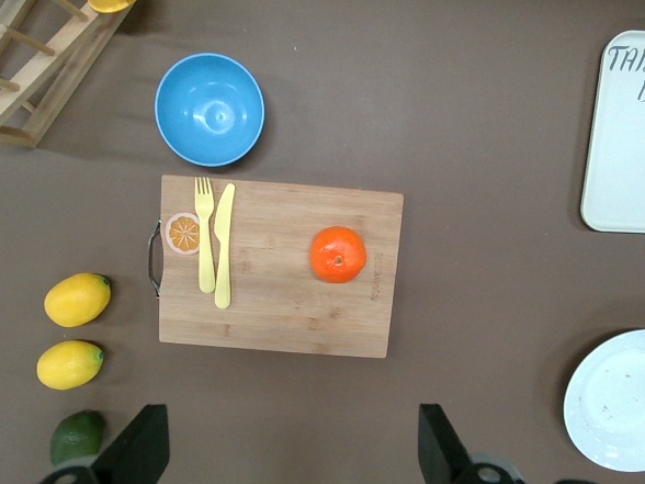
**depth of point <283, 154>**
~58.6 centimetres

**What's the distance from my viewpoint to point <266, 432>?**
~64.0 centimetres

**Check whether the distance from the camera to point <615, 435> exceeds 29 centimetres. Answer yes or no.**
yes

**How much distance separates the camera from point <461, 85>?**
~57.8 centimetres

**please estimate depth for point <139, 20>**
~56.1 centimetres

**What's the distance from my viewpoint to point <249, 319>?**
~60.2 centimetres

